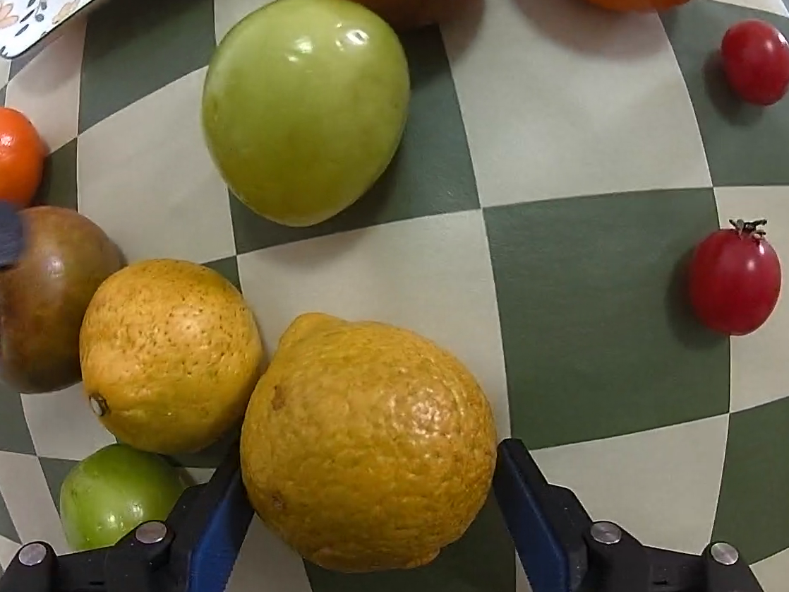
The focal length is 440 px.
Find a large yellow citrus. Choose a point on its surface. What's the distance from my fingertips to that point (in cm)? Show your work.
Where the fingertips would meet: pixel (379, 452), depth ~ 12.9 cm
Large yellow citrus: pixel (370, 438), depth ~ 8.1 cm
Forward = object depth - fingertip depth = 8.1 - 12.9 = -4.8 cm
Right of the fingertips ~ -0.2 cm
Down from the fingertips ~ -1.6 cm
Total distance = sqrt(forward**2 + right**2 + down**2) = sqrt((-4.8)**2 + (-0.2)**2 + (-1.6)**2) = 5.1 cm
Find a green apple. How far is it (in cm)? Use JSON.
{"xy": [307, 90], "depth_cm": 7.8}
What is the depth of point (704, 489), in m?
0.10
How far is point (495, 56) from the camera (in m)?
0.10
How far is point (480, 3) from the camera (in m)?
0.10
